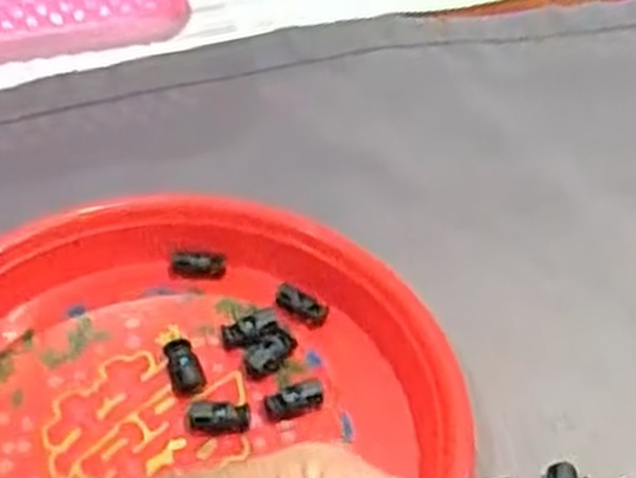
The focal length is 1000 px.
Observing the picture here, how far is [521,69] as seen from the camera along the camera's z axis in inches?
25.51

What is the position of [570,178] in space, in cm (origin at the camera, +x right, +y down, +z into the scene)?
(14.5, -3.5, 56.9)

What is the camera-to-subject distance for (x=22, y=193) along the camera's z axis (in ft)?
1.790

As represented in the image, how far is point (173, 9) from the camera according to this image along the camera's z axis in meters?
0.659

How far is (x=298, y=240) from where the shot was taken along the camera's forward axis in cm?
49.8

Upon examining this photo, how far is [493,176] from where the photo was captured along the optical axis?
1.844ft

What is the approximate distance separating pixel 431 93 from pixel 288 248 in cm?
17.9

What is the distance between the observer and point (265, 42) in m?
0.642

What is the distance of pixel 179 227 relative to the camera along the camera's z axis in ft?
1.655

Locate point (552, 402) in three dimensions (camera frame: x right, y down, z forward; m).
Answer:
(0.114, 0.080, 0.478)

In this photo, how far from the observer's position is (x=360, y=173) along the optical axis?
0.571 m

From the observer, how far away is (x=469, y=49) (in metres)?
0.659

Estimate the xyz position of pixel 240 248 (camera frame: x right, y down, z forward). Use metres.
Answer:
(-0.039, 0.005, 0.506)
